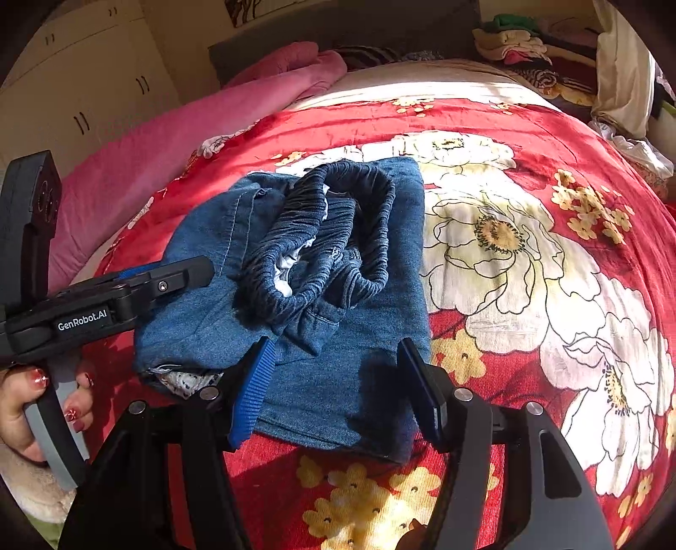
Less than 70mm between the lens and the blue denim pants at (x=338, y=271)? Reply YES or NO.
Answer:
NO.
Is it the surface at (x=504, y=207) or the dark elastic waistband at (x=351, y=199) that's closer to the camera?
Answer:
The dark elastic waistband at (x=351, y=199).
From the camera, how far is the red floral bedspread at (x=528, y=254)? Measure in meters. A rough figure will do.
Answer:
About 0.15m.
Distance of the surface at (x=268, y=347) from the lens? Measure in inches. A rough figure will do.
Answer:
About 4in.
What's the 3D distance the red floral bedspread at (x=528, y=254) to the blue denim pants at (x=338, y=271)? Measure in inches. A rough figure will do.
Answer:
About 5in.
